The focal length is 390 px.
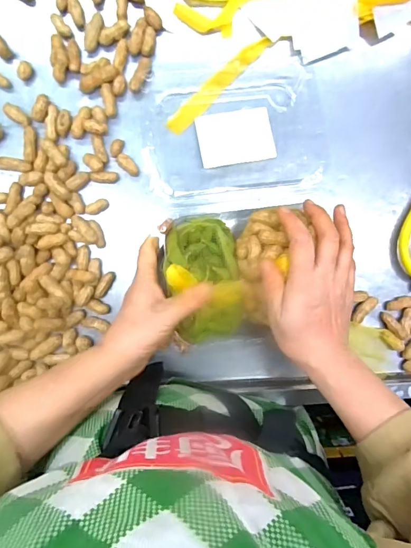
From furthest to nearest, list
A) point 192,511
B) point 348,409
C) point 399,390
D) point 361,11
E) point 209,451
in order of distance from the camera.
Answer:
point 399,390 → point 361,11 → point 348,409 → point 209,451 → point 192,511

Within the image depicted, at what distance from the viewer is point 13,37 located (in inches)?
16.10

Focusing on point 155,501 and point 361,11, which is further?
point 361,11

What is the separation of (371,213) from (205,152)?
0.678 ft

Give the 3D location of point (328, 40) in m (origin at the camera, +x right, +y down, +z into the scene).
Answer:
(0.131, -0.248, 0.412)

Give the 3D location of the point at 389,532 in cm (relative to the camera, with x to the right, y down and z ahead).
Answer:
(14.2, 19.9, 29.8)

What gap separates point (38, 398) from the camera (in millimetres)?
289

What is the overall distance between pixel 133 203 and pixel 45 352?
7.59 inches

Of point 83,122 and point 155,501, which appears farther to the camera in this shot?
point 83,122

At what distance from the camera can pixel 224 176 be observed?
1.437 ft

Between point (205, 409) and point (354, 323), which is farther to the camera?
point (354, 323)

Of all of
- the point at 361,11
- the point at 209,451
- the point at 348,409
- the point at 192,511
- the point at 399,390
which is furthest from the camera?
the point at 399,390

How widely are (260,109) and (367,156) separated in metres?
0.135

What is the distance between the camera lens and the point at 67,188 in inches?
16.17

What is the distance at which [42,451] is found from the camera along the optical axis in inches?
11.65

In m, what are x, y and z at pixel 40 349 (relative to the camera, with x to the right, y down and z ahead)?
(-0.181, 0.083, 0.426)

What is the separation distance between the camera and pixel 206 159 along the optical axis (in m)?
0.414

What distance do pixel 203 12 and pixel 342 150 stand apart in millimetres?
210

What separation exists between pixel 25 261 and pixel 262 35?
35.0 cm

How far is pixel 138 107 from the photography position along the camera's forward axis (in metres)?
0.425

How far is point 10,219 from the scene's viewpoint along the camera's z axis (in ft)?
1.320

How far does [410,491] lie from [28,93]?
509 millimetres

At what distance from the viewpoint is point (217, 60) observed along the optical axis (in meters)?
0.419
